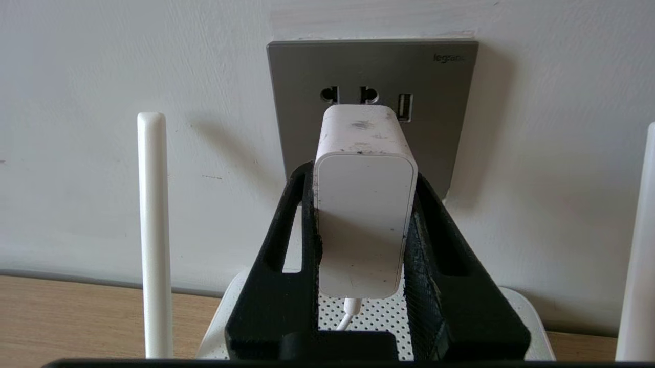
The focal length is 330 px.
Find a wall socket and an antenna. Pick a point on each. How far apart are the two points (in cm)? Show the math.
Wall socket: pixel (406, 74), depth ≈ 13.1 cm
Antenna: pixel (151, 120), depth ≈ 15.5 cm
Difference across the image ≈ 11.5 cm
Depth difference = 15.5 − 13.1 = 2.4 cm
Total distance = √(difference across the image² + depth difference²) = √(11.5² + 2.4²) = 11.7 cm
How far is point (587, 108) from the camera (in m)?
0.14
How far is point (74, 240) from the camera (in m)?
0.25
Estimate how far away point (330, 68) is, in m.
0.13
